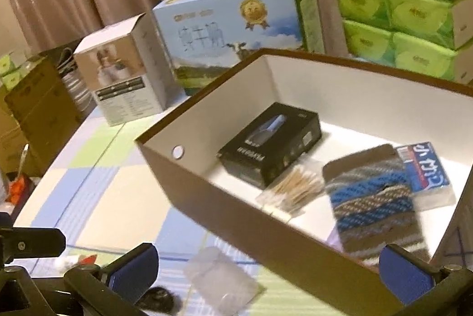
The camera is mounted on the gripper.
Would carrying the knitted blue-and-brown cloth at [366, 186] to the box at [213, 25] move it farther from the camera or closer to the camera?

Farther.

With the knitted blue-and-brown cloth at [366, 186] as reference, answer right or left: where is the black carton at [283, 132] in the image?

Left.

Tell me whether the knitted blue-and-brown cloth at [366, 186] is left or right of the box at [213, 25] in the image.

Right.

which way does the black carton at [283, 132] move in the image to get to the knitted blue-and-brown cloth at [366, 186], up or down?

Down.

